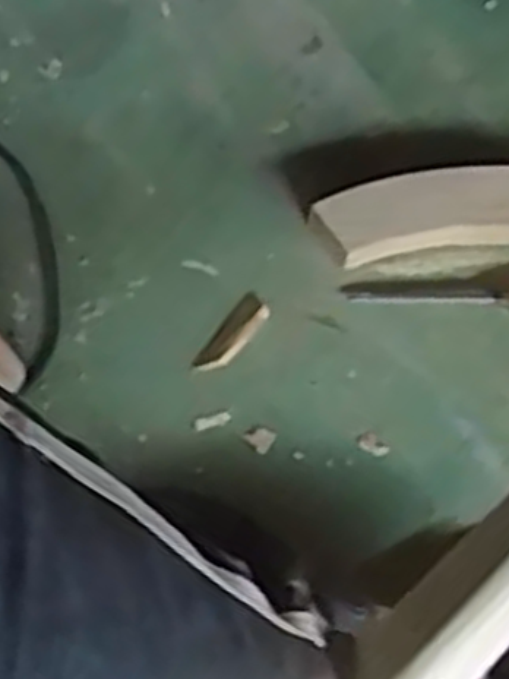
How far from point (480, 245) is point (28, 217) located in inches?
13.91

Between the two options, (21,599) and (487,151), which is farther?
(487,151)

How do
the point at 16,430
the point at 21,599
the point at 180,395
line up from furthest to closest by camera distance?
the point at 180,395, the point at 16,430, the point at 21,599

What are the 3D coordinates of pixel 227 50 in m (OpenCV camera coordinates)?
(-0.023, -0.229, 0.955)

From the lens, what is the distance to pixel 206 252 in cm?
89.2

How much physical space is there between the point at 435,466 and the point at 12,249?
36.8 cm

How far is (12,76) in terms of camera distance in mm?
931

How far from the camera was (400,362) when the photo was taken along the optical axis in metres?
0.883

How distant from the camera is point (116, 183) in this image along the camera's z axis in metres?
0.896

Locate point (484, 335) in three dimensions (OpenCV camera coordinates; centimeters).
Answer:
(17.5, -0.1, 89.0)

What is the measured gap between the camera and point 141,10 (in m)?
0.954

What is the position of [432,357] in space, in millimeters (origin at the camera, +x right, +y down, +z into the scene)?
(134, 15, 883)

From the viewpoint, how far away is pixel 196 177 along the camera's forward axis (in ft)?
2.939

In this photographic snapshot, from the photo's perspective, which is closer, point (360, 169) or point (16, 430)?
point (16, 430)

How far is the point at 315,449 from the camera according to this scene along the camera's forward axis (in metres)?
0.868

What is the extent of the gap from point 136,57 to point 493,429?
0.408 meters

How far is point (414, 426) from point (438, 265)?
0.132 m

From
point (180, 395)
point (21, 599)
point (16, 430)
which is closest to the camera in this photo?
point (21, 599)

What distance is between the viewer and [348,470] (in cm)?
86.5

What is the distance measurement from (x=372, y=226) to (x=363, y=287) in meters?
0.047

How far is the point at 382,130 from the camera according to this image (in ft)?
3.088

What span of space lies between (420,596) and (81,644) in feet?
0.617
